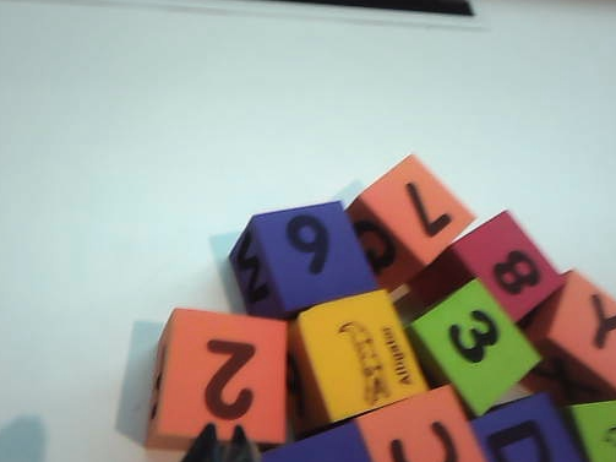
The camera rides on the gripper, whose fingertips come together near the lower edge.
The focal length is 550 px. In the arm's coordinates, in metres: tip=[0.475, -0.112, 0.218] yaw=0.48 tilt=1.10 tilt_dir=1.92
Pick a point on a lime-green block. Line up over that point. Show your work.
Lime-green block: pixel (468, 342)
Spot straight below the gripper: below the picture
Offset right in the picture ≈ 0.137 m
Offset up in the picture ≈ 0.082 m
Picture right, in the arm's axes = (cos(yaw), sin(yaw)) = (cos(0.48), sin(0.48)) = (0.887, 0.462)
Picture up, in the arm's axes = (-sin(yaw), cos(yaw)) = (-0.462, 0.887)
Move = offset right * picture right + offset up * picture up = 0.137 * (0.887, 0.462) + 0.082 * (-0.462, 0.887) = (0.084, 0.136) m
Goal = tip + move = (0.475, -0.112) + (0.084, 0.136) = (0.559, 0.024) m
Length of the move = sqrt(0.084^2 + 0.136^2) = 0.160 m
Lined up already (within 0.02 m)? 0.160 >= 0.02, so no
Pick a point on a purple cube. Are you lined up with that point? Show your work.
Purple cube: pixel (296, 259)
Spot straight below the gripper: below the picture
Offset right in the picture ≈ 0.050 m
Offset up in the picture ≈ 0.111 m
Picture right, in the arm's axes = (cos(yaw), sin(yaw)) = (cos(0.48), sin(0.48)) = (0.887, 0.462)
Picture up, in the arm's axes = (-sin(yaw), cos(yaw)) = (-0.462, 0.887)
Move = offset right * picture right + offset up * picture up = 0.050 * (0.887, 0.462) + 0.111 * (-0.462, 0.887) = (-0.007, 0.122) m
Goal = tip + move = (0.475, -0.112) + (-0.007, 0.122) = (0.468, 0.010) m
Length of the move = sqrt((-0.007)^2 + 0.122^2) = 0.122 m
Lined up (within 0.02 m)? 0.122 >= 0.02, so no
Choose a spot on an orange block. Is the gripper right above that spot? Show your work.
Orange block: pixel (419, 438)
Spot straight below the gripper: below the picture
Offset right in the picture ≈ 0.106 m
Offset up in the picture ≈ 0.035 m
Picture right, in the arm's axes = (cos(yaw), sin(yaw)) = (cos(0.48), sin(0.48)) = (0.887, 0.462)
Picture up, in the arm's axes = (-sin(yaw), cos(yaw)) = (-0.462, 0.887)
Move = offset right * picture right + offset up * picture up = 0.106 * (0.887, 0.462) + 0.035 * (-0.462, 0.887) = (0.078, 0.080) m
Goal = tip + move = (0.475, -0.112) + (0.078, 0.080) = (0.553, -0.032) m
Length of the move = sqrt(0.078^2 + 0.080^2) = 0.112 m
Lined up (within 0.02 m)? 0.112 >= 0.02, so no
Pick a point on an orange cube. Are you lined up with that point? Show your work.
Orange cube: pixel (408, 217)
Spot straight below the gripper: below the picture
Offset right in the picture ≈ 0.111 m
Offset up in the picture ≈ 0.146 m
Picture right, in the arm's axes = (cos(yaw), sin(yaw)) = (cos(0.48), sin(0.48)) = (0.887, 0.462)
Picture up, in the arm's axes = (-sin(yaw), cos(yaw)) = (-0.462, 0.887)
Move = offset right * picture right + offset up * picture up = 0.111 * (0.887, 0.462) + 0.146 * (-0.462, 0.887) = (0.031, 0.181) m
Goal = tip + move = (0.475, -0.112) + (0.031, 0.181) = (0.506, 0.069) m
Length of the move = sqrt(0.031^2 + 0.181^2) = 0.184 m
Lined up (within 0.02 m)? 0.184 >= 0.02, so no
